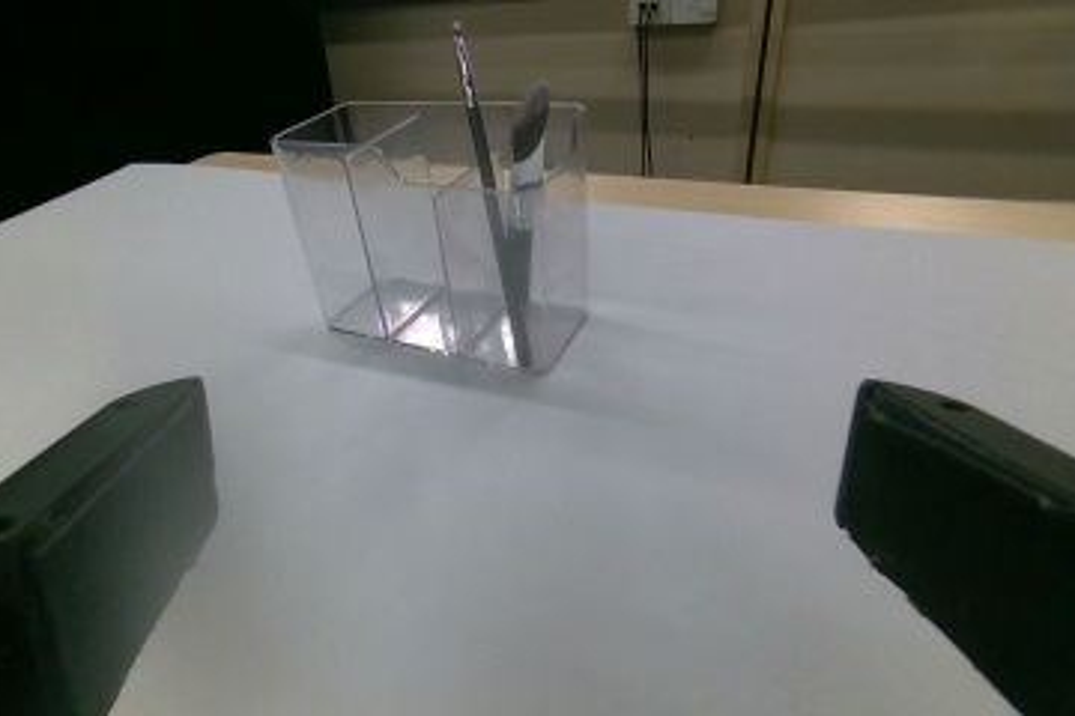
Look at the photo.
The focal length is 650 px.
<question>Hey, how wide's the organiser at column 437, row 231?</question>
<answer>About 0.133 m</answer>
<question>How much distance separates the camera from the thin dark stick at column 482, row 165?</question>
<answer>About 0.282 m</answer>
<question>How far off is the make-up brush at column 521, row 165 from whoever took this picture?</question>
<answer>About 0.226 m</answer>
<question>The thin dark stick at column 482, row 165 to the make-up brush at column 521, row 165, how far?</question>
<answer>About 0.060 m</answer>
